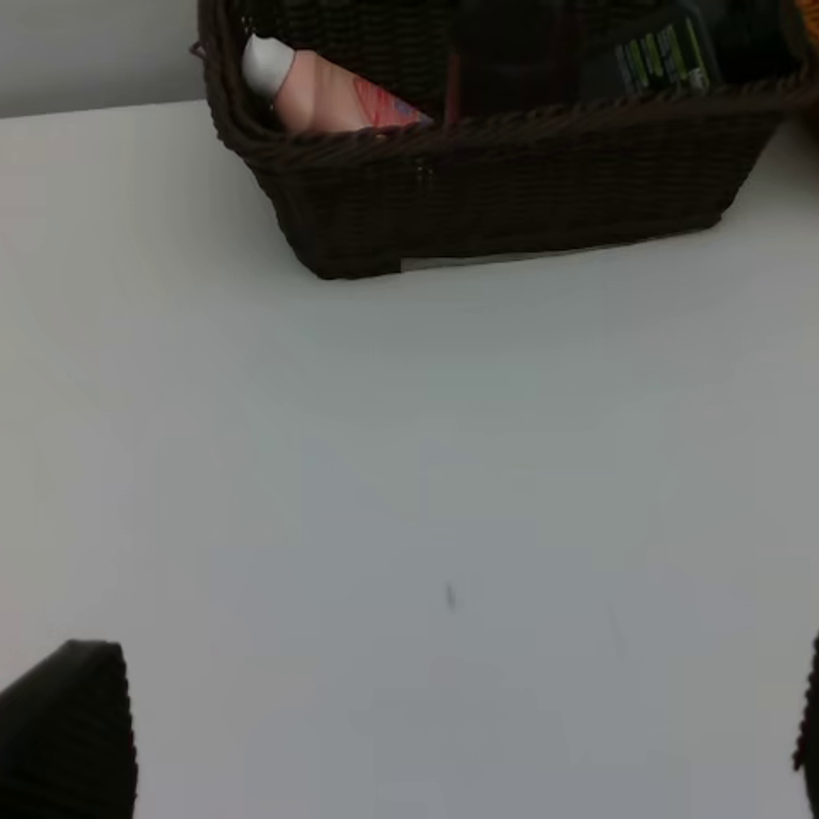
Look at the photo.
(1) Identify whether the dark basket seen at column 620, row 171 is left or right of the gripper in the image.
Solution: right
(2) Identify whether the pink bottle seen at column 316, row 94 is left or right of the gripper in the image.
Solution: left
(3) How much reach is still needed along the approach axis to get level with the dark basket seen at column 620, row 171 (cm)? Round it.
Solution: 41 centimeters
(4) Measured only along the gripper's pointing direction, how far away from the fingertips is the pink bottle seen at column 316, row 94 (cm)? Round it.
Solution: 44 centimeters
(5) by how far is the pink bottle seen at column 316, row 94 above or below the gripper axis in the wrist cam image
(in cm) Round it.
Solution: 2 centimeters up
